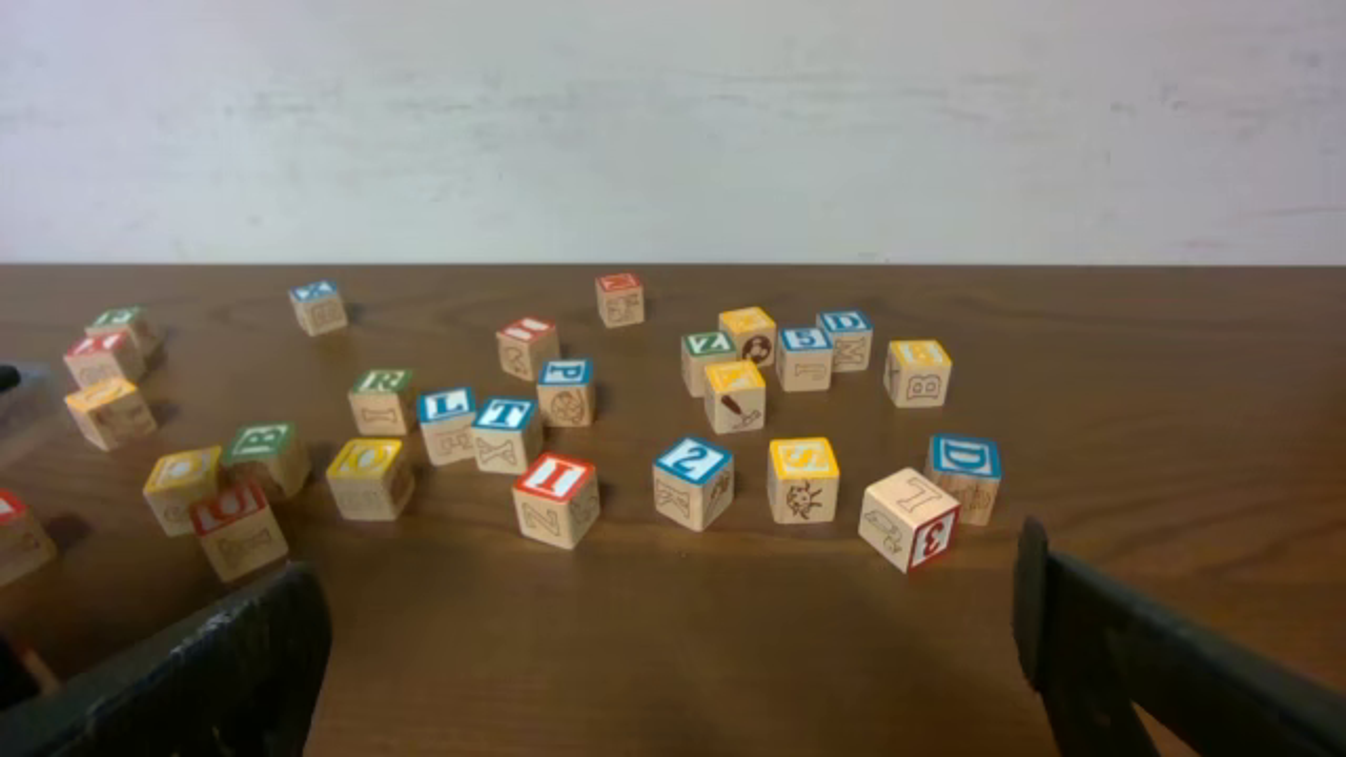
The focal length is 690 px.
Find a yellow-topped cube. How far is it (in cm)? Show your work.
Position in the image: (802, 469)
Edges: (803, 438), (803, 522)
Apparent size = 522 − 438 = 84 px
Physical size ≈ 4.0 cm
Distance from the camera = focal length × physical size ÷ apparent size = 690 × 4.0 ÷ 84 = 32.9 cm
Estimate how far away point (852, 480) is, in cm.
35.3
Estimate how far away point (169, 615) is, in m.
0.300
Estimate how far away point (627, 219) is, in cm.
59.8
